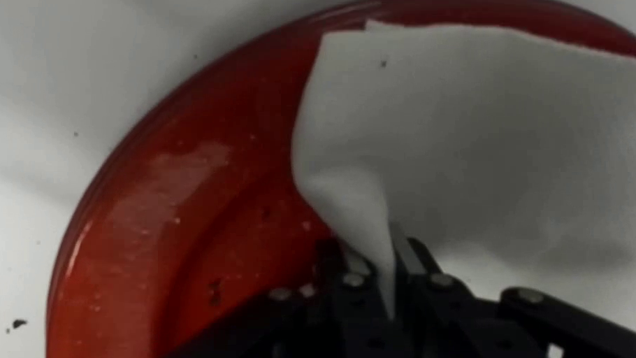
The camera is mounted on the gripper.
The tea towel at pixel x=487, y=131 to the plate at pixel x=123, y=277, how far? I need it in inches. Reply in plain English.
The distance from the tea towel at pixel x=487, y=131 to the plate at pixel x=123, y=277 is 4.8 inches.
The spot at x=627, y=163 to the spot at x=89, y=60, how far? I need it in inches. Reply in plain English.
The distance from the spot at x=627, y=163 to the spot at x=89, y=60 is 6.4 inches.
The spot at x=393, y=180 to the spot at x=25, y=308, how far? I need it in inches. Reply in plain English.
The distance from the spot at x=393, y=180 to the spot at x=25, y=308 is 5.8 inches.
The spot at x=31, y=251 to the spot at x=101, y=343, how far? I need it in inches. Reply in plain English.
The distance from the spot at x=31, y=251 to the spot at x=101, y=343 is 1.8 inches.
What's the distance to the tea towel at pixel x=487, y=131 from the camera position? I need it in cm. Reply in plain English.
The tea towel at pixel x=487, y=131 sits 15.9 centimetres from the camera.
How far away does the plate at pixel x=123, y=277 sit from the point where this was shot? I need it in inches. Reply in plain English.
Measured from the camera, the plate at pixel x=123, y=277 is 6.2 inches away.
